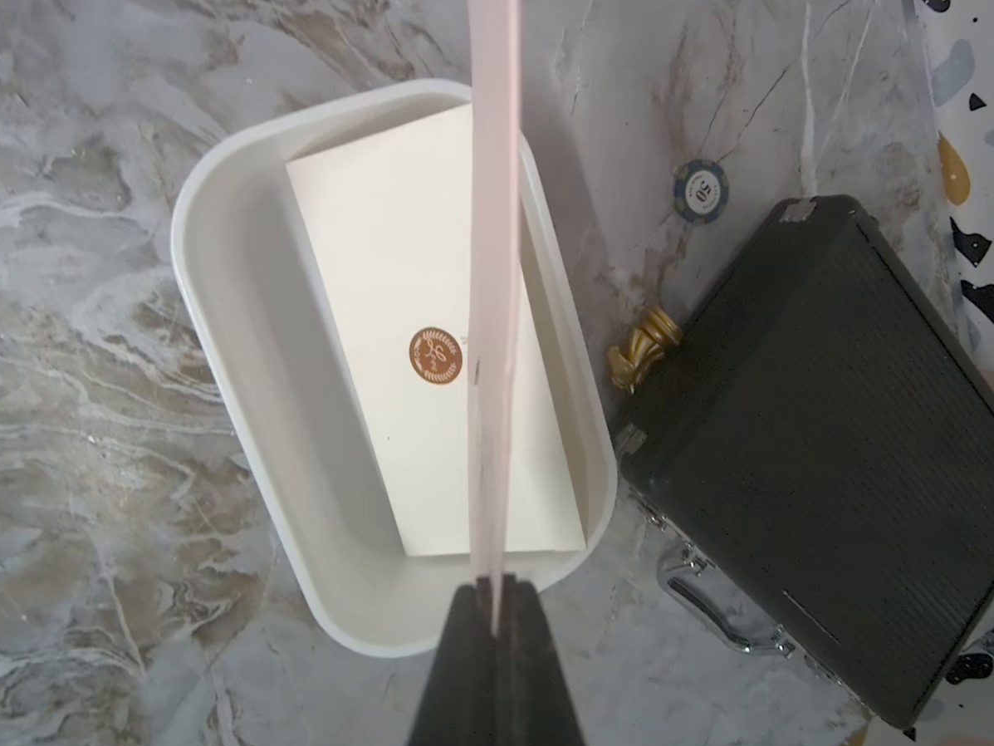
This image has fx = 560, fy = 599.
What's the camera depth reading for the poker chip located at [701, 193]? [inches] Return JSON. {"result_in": 14.4}
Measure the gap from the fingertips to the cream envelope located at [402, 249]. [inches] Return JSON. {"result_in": 8.1}
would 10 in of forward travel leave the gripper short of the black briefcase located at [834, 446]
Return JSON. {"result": false}
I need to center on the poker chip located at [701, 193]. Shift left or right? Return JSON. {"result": "right"}
